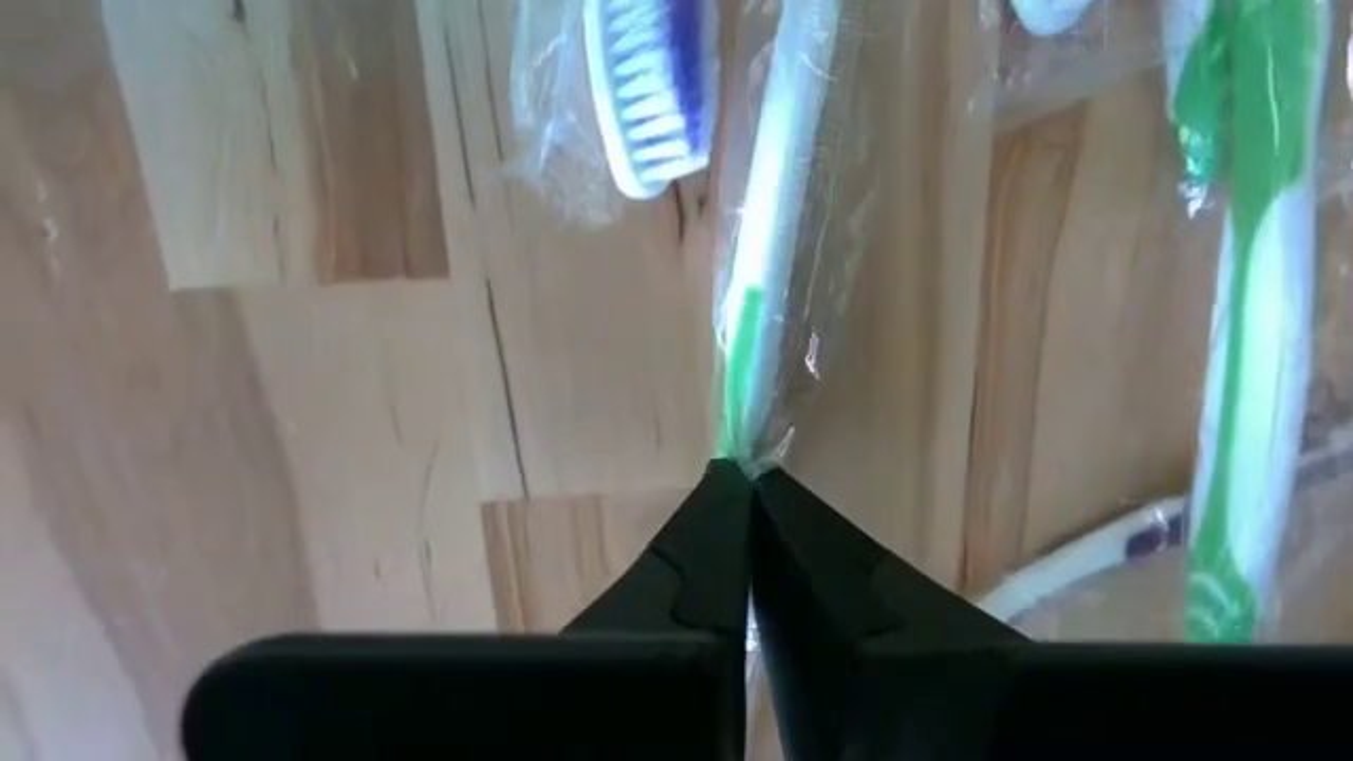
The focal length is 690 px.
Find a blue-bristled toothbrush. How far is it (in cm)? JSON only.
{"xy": [643, 96], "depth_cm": 9.6}
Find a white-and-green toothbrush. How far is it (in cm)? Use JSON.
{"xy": [766, 233], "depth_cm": 10.8}
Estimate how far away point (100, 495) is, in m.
0.116
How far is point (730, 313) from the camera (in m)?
0.112
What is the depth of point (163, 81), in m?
0.100
